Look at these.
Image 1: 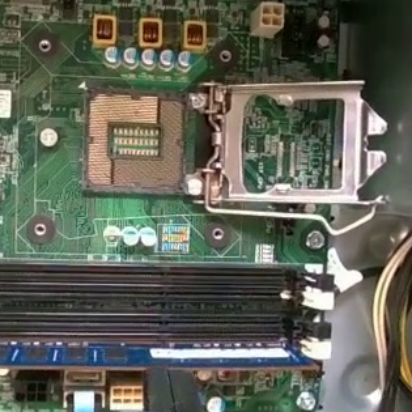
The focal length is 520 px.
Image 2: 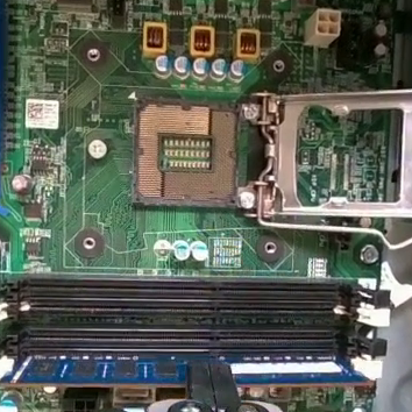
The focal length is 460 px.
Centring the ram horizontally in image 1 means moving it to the right.
